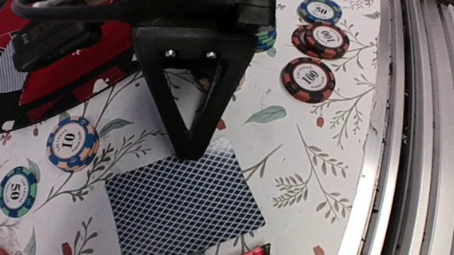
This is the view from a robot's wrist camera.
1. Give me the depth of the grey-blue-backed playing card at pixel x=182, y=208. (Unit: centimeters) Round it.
It's roughly 16 cm from the lens.
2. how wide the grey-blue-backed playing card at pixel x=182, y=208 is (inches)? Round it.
roughly 3 in
